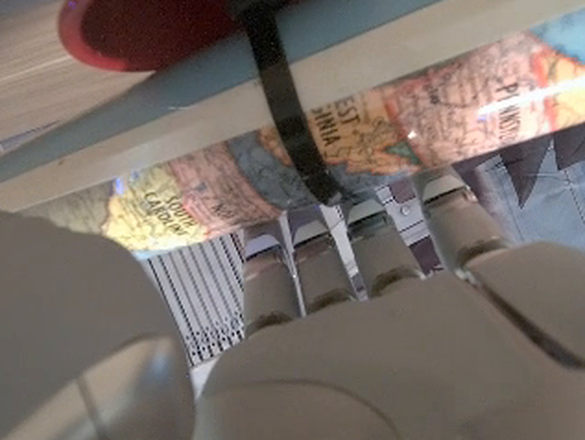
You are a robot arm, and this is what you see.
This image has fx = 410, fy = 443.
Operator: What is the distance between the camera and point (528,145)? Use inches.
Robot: 21.9 in
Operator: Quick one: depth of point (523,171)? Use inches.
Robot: 21.9 in
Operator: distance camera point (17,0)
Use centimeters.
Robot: 20.6 cm
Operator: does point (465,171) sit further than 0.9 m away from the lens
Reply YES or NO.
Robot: NO
